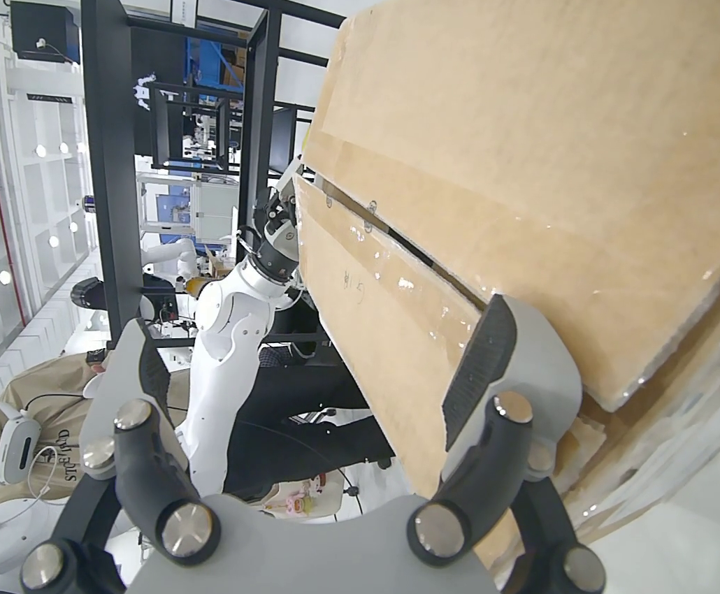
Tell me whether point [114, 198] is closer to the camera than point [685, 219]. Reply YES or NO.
NO.
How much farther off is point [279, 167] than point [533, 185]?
Approx. 170.6 centimetres.
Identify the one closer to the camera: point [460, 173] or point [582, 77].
Point [582, 77].
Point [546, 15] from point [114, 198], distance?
Approx. 87.4 centimetres.
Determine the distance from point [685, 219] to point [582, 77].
Approx. 5.6 centimetres.
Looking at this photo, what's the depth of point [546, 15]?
Approx. 11.4 centimetres.
